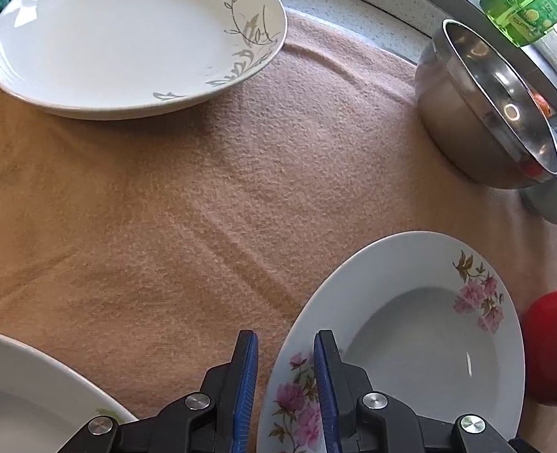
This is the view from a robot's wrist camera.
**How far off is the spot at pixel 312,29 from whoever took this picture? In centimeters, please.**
Its depth is about 22 cm.

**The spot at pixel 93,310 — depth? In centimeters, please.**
Close to 12 cm.

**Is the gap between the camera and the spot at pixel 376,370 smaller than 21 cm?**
yes

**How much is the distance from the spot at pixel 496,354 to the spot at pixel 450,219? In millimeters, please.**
About 101 mm.

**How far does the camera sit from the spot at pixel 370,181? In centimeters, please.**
Roughly 19 cm.

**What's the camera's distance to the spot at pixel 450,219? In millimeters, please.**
Estimated at 205 mm.

